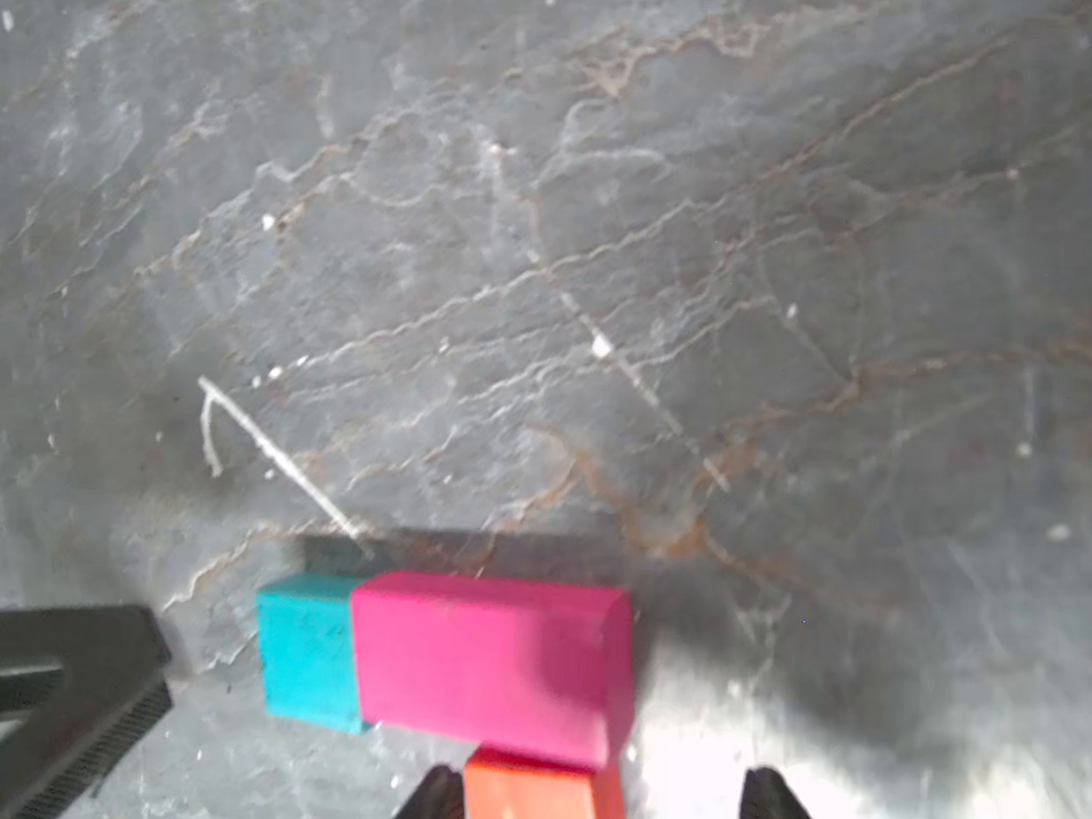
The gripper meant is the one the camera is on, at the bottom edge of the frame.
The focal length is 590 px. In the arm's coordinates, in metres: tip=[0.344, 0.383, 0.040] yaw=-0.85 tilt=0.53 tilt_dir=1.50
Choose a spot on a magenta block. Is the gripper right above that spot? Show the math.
Magenta block: at (490, 661)
Going straight down, the gripper lands at: (669, 710)
Error right in the picture ~ -0.032 m
Error up in the picture ~ 0.011 m
Picture right, in the arm's axes = (cos(yaw), sin(yaw)) = (cos(-0.85), sin(-0.85)) = (0.660, -0.751)
Picture up, in the arm's axes = (-sin(yaw), cos(yaw)) = (0.751, 0.660)
Move = error right * picture right + error up * picture up = -0.032 * (0.660, -0.751) + 0.011 * (0.751, 0.660) = (-0.013, 0.031) m
Target = tip + move = (0.344, 0.383) + (-0.013, 0.031) = (0.331, 0.414) m
Length of the move = sqrt((-0.013)**2 + 0.031**2) = 0.034 m
Lined up (within 0.02 m)? 0.034 >= 0.02, so no
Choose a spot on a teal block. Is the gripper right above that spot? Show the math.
Teal block: at (303, 603)
Going straight down, the gripper lands at: (669, 710)
Error right in the picture ~ -0.081 m
Error up in the picture ~ 0.015 m
Picture right, in the arm's axes = (cos(yaw), sin(yaw)) = (cos(-0.85), sin(-0.85)) = (0.660, -0.751)
Picture up, in the arm's axes = (-sin(yaw), cos(yaw)) = (0.751, 0.660)
Move = error right * picture right + error up * picture up = -0.081 * (0.660, -0.751) + 0.015 * (0.751, 0.660) = (-0.042, 0.071) m
Target = tip + move = (0.344, 0.383) + (-0.042, 0.071) = (0.302, 0.454) m
Length of the move = sqrt((-0.042)**2 + 0.071**2) = 0.082 m
Lined up (within 0.02 m)? 0.082 >= 0.02, so no
